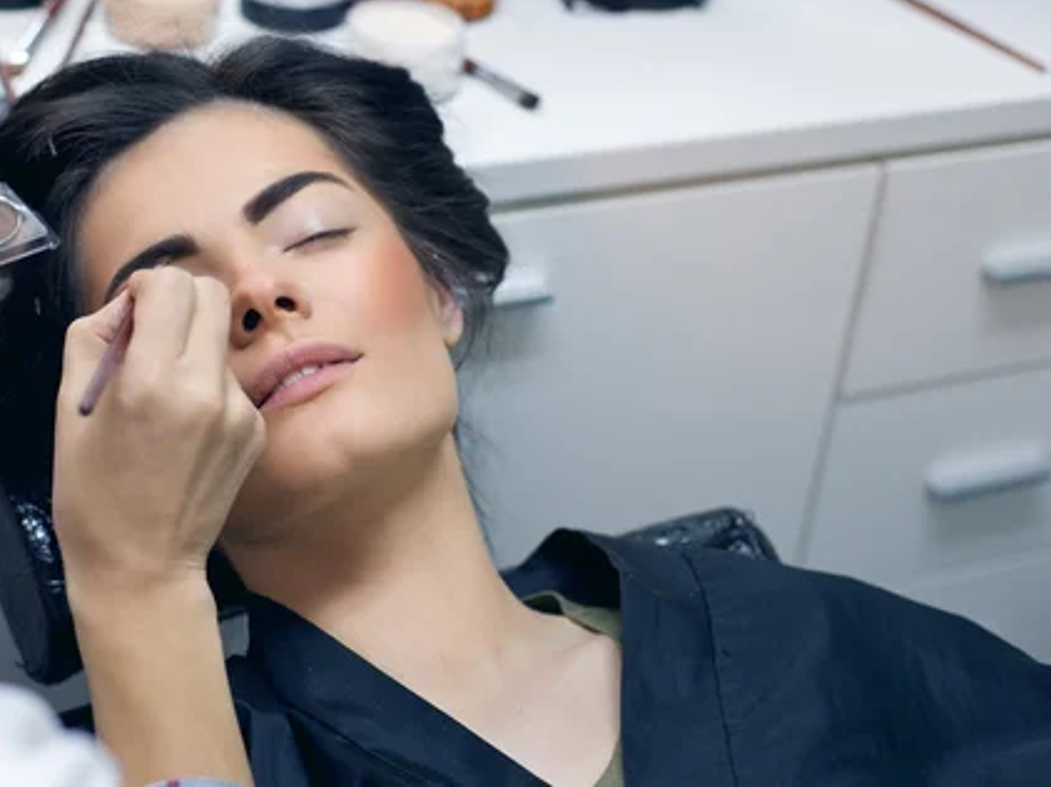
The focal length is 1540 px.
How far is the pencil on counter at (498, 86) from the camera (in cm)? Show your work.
Edge pixels: (463, 61), (539, 106)
Real size ≈ 7.3 cm
Size in the image = √((539 - 463)² + (106 - 61)²) = 88 px
Depth = focal length × real size / size in the image = 1540 × 7.3 / 88 = 127.8 cm
